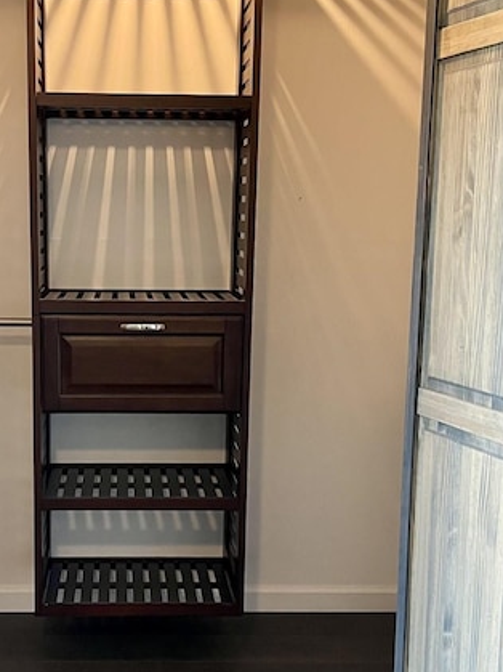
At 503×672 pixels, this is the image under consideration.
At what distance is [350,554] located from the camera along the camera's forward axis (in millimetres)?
3373

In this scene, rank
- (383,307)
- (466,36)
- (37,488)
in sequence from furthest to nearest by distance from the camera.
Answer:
(383,307) → (37,488) → (466,36)

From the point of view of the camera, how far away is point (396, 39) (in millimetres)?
3196

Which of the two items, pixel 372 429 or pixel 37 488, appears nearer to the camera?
pixel 37 488

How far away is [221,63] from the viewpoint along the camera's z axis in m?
3.09

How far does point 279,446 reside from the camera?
330cm

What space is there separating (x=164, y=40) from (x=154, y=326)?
0.98 meters

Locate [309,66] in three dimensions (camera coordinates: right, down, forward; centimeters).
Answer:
(19, -89, 316)

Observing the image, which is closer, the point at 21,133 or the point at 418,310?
the point at 418,310

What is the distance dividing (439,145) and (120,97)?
930 millimetres

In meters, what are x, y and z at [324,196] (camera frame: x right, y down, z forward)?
(0.24, -0.47, 3.22)

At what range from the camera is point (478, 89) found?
85.4 inches

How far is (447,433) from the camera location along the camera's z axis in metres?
2.27

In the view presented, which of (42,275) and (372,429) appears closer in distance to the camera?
(42,275)

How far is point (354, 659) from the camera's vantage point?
9.75 ft

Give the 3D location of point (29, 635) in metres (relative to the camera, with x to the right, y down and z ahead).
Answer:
(-0.75, 1.02, 3.00)

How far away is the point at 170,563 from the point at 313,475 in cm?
61

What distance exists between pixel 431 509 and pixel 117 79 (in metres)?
1.71

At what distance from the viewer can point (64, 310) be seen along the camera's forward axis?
2706 millimetres

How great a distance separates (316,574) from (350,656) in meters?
0.41

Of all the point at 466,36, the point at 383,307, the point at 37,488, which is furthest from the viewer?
the point at 383,307

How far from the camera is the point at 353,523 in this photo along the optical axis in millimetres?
3366

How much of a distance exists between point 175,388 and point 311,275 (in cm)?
73
